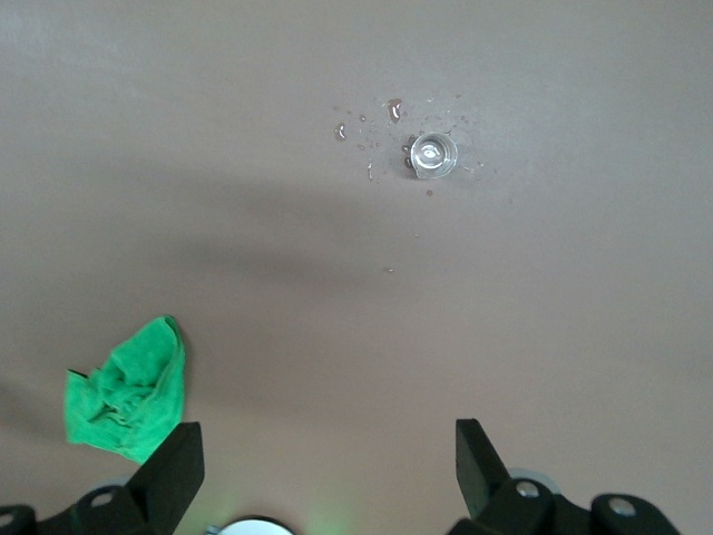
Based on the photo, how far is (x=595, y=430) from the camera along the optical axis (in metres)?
0.602

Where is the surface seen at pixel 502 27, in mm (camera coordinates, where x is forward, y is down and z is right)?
(482, -273, 162)

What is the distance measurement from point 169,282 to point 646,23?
25.73 inches

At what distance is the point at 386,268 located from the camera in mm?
562

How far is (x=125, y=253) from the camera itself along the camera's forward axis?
58.0 cm

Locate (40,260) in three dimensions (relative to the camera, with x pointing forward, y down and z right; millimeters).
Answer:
(591, -12, -441)

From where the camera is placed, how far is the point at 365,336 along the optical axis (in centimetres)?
58.7

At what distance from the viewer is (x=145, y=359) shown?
59.3 cm

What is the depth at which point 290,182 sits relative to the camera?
0.542 meters

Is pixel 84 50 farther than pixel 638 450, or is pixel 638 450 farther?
pixel 638 450

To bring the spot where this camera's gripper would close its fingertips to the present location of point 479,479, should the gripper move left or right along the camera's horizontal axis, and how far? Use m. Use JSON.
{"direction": "right", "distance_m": 0.045}

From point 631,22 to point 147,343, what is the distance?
0.711 metres

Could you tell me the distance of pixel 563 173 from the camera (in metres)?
0.517

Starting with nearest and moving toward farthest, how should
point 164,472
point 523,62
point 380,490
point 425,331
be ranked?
point 164,472, point 523,62, point 425,331, point 380,490

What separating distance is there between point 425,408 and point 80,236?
0.529m

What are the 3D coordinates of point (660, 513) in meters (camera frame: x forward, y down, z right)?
(0.093, 0.053, 0.065)

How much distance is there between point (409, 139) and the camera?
520mm

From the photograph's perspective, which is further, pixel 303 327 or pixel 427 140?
pixel 303 327

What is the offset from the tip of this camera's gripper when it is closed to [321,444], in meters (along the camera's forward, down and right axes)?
(0.473, 0.199, -0.045)

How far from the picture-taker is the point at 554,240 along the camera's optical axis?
0.538 meters

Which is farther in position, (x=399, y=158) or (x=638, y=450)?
(x=638, y=450)

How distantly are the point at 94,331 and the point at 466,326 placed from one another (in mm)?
524

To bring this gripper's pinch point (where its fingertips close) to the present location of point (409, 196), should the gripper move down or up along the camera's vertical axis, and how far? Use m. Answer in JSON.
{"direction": "up", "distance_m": 0.150}

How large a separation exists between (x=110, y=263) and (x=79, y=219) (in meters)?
0.070

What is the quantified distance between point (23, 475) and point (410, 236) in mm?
723

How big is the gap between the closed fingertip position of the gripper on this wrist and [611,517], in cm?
9.7

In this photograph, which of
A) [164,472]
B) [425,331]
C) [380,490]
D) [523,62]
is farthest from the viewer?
[380,490]
